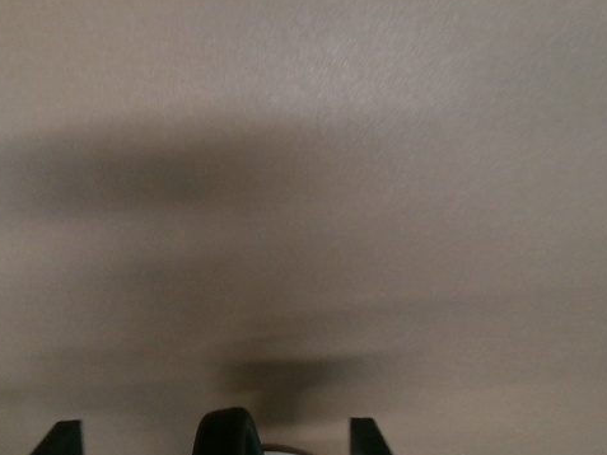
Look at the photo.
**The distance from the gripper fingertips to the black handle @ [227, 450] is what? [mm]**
14 millimetres

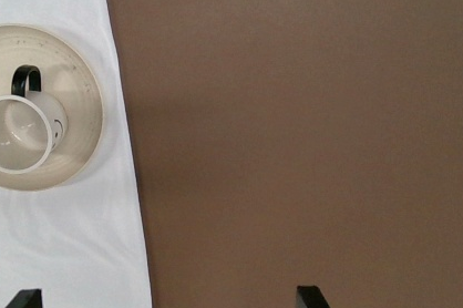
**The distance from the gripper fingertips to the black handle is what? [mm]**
434 millimetres

